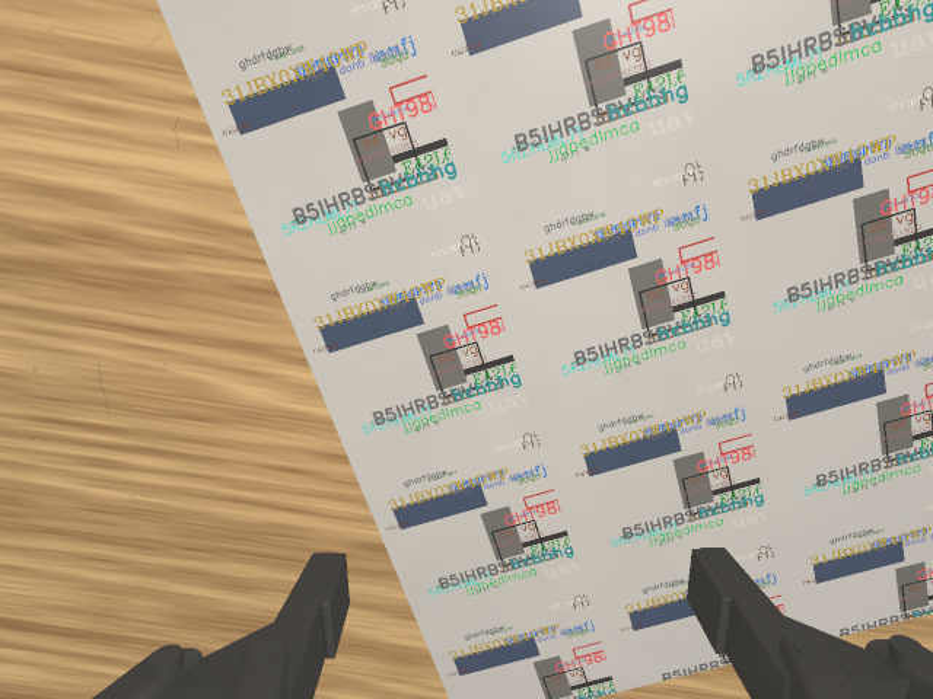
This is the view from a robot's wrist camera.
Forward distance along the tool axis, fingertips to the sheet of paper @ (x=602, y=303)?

6.5 cm from the fingertips.

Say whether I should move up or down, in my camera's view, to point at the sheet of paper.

Go up to aim at the sheet of paper.

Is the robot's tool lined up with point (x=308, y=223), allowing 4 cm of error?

nope

